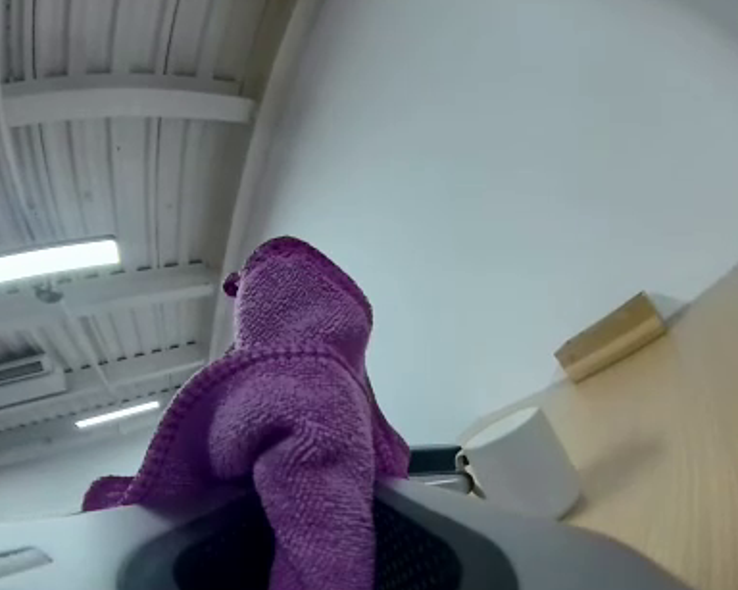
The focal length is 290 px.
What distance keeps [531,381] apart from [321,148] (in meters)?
1.157

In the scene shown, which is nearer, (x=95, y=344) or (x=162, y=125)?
(x=162, y=125)

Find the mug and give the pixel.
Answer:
[523,458]

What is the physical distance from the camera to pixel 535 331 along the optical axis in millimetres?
698

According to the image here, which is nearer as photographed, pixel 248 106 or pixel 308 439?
pixel 308 439

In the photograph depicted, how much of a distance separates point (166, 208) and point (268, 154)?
901 mm

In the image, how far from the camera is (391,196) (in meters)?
0.977

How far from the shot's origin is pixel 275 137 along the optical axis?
1444mm

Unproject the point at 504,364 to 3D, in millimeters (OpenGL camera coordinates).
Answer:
(377, -182, -764)

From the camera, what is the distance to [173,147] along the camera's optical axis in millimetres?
1462

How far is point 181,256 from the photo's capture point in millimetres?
2183

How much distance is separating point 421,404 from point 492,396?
0.953ft

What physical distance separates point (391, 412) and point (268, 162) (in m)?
1.467

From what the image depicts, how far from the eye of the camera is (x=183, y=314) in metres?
2.787

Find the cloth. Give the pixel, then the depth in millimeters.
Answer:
(293, 483), 63 millimeters

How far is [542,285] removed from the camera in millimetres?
675

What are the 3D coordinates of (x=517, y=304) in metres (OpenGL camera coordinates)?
(0.385, -0.019, -0.726)

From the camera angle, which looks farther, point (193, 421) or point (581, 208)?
point (581, 208)

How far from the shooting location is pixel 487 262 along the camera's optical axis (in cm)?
77.6
